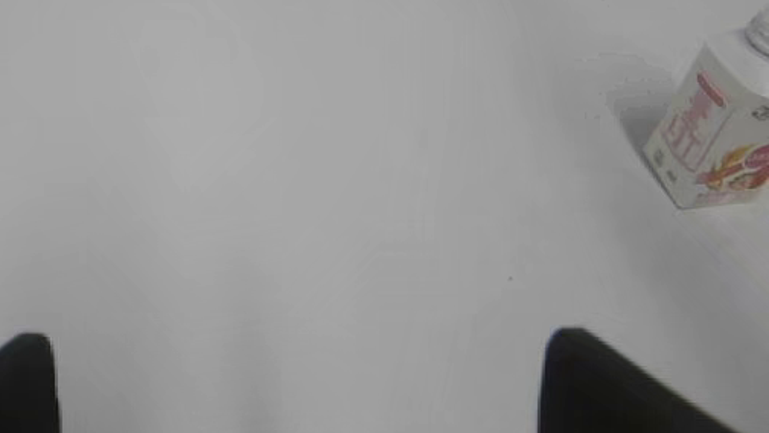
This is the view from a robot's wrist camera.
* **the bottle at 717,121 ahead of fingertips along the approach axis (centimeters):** 30.2
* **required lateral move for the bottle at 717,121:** right
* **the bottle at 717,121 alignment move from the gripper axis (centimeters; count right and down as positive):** (23.7, 5.1)
